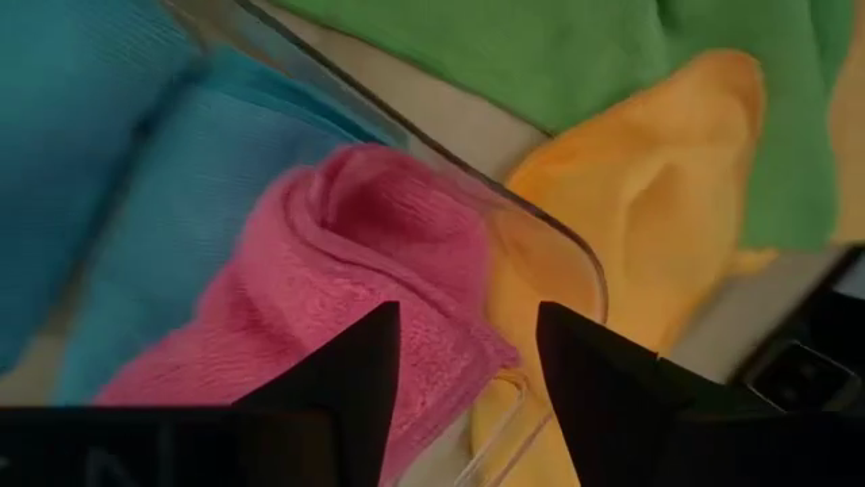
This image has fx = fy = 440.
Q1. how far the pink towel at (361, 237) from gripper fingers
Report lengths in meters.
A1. ~0.056 m

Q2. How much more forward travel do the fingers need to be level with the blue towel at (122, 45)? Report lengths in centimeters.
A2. ~4.5 cm

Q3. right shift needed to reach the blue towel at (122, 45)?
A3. no

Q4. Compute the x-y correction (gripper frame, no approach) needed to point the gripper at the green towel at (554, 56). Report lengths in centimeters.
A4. right by 4.1 cm / up by 6.9 cm

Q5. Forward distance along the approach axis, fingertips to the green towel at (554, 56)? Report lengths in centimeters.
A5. ~10.9 cm

